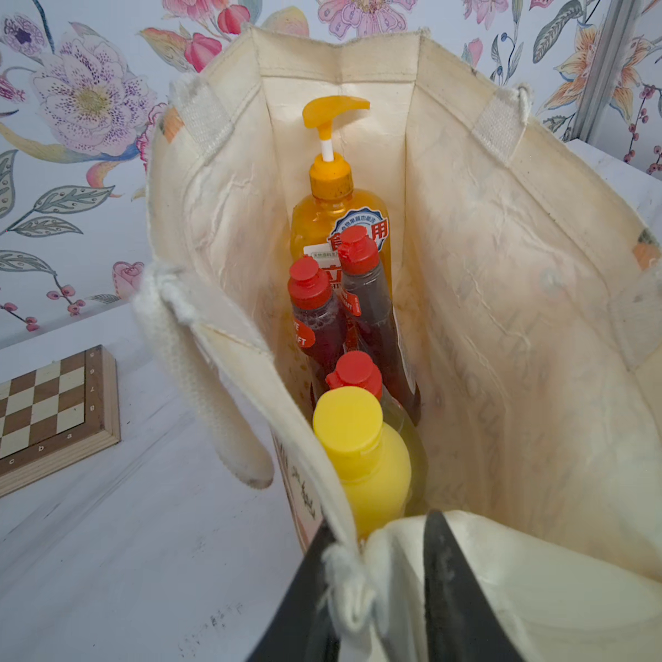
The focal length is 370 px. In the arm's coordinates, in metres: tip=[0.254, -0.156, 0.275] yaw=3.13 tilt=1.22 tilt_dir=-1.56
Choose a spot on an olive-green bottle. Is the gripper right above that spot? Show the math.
Olive-green bottle: at (353, 370)
Going straight down, the gripper lands at: (398, 637)
Offset right in the picture ~ -0.020 m
Offset up in the picture ~ 0.095 m
Picture right, in the arm's axes = (cos(yaw), sin(yaw)) = (cos(3.13), sin(3.13)) = (-1.000, 0.012)
Picture up, in the arm's axes = (-sin(yaw), cos(yaw)) = (-0.012, -1.000)
Move = offset right * picture right + offset up * picture up = -0.020 * (-1.000, 0.012) + 0.095 * (-0.012, -1.000) = (0.019, -0.095) m
New position = tip + move = (0.254, -0.156) + (0.019, -0.095) = (0.273, -0.251) m
Length of the move = sqrt(0.019**2 + (-0.095)**2) = 0.097 m
Lined up (within 0.02 m)? 0.097 >= 0.02, so no
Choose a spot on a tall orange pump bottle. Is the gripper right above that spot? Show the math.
Tall orange pump bottle: at (337, 217)
Going straight down, the gripper lands at: (398, 637)
Offset right in the picture ~ -0.042 m
Offset up in the picture ~ 0.236 m
Picture right, in the arm's axes = (cos(yaw), sin(yaw)) = (cos(3.13), sin(3.13)) = (-1.000, 0.012)
Picture up, in the arm's axes = (-sin(yaw), cos(yaw)) = (-0.012, -1.000)
Move = offset right * picture right + offset up * picture up = -0.042 * (-1.000, 0.012) + 0.236 * (-0.012, -1.000) = (0.039, -0.237) m
New position = tip + move = (0.254, -0.156) + (0.039, -0.237) = (0.293, -0.393) m
Length of the move = sqrt(0.039**2 + (-0.237)**2) = 0.240 m
Lined up (within 0.02 m)? 0.240 >= 0.02, so no
